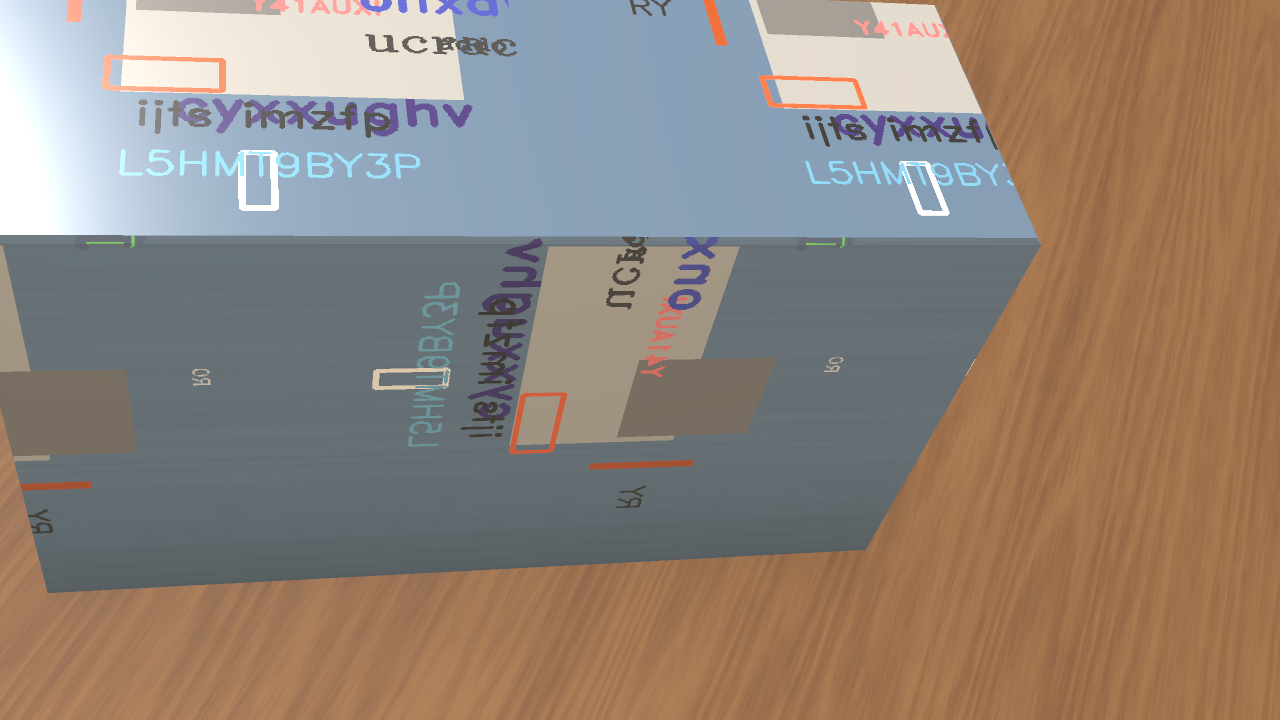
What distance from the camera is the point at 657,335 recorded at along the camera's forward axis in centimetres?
23.9

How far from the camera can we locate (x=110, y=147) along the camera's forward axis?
21.2 centimetres

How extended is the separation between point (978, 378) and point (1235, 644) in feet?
0.265

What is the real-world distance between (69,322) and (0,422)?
9.1 cm

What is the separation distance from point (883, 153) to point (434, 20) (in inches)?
3.05

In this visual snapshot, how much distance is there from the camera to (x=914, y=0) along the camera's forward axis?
43.7 centimetres

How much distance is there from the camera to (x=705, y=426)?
262 millimetres

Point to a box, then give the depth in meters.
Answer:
(481,279), 0.221 meters

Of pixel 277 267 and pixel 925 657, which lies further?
pixel 925 657

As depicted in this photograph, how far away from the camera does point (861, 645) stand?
11.64 inches

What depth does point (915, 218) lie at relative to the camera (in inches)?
9.22

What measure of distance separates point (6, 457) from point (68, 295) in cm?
9.3

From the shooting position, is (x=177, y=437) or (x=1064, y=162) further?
(x=1064, y=162)

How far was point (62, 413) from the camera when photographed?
9.04 inches

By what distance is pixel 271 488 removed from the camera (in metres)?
0.255

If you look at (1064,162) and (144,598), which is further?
(1064,162)

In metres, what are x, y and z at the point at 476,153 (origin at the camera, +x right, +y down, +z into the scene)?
(-0.025, -0.032, 0.225)

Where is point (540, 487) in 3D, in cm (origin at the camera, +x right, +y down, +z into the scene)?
(-1.8, 2.3, 26.9)
